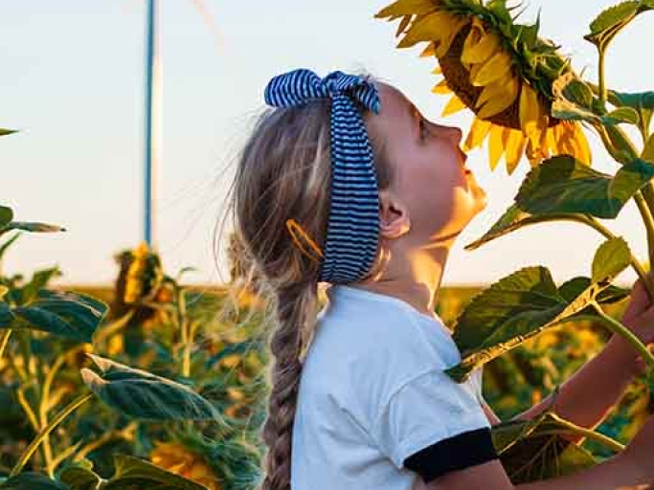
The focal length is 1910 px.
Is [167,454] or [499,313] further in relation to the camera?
[167,454]

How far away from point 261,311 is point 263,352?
0.06m

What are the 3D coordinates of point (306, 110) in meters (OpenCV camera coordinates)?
(-0.03, -0.17, 2.44)

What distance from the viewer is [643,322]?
6.89 feet

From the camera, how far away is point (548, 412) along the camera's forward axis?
1.93 meters

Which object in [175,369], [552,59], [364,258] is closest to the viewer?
[552,59]

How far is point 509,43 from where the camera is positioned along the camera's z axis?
1781mm

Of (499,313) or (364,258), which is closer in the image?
(499,313)

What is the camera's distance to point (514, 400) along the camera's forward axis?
5274 mm

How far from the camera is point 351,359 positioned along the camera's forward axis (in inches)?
87.9

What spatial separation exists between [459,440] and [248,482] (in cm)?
87

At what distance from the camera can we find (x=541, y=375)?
524 cm

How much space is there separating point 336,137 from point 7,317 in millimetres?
453

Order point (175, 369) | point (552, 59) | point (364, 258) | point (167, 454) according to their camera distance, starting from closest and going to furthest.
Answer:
point (552, 59) → point (364, 258) → point (167, 454) → point (175, 369)

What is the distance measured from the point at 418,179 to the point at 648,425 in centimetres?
49

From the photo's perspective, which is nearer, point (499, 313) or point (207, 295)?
point (499, 313)

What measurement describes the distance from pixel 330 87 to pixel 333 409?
434mm

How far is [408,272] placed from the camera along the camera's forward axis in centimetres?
236

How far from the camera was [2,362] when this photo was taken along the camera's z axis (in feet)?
15.6

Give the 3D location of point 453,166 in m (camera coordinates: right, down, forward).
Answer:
(0.15, -0.10, 2.34)

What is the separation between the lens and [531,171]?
178cm

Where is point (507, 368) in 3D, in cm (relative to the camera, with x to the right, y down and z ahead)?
(53, 37, 562)

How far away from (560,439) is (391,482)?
7.8 inches
